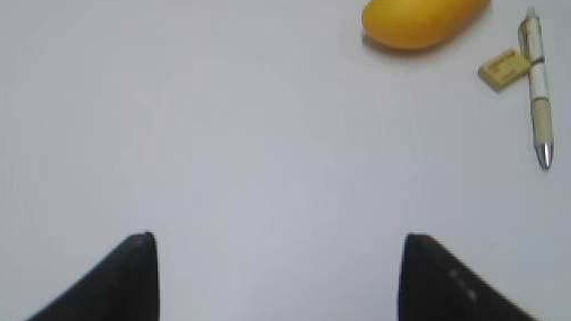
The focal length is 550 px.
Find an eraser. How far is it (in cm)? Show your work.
Location: (510, 65)
Endpoints: (485, 82), (523, 56)
Size in pixels = √((523 - 485)² + (82 - 56)²) = 46 px
Actual size ≈ 3.5 cm
Depth = focal length × actual size / size in pixels = 550 × 3.5 / 46 = 41.8 cm
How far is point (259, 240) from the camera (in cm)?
35.4
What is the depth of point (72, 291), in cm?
9.3
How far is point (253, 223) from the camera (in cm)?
36.0
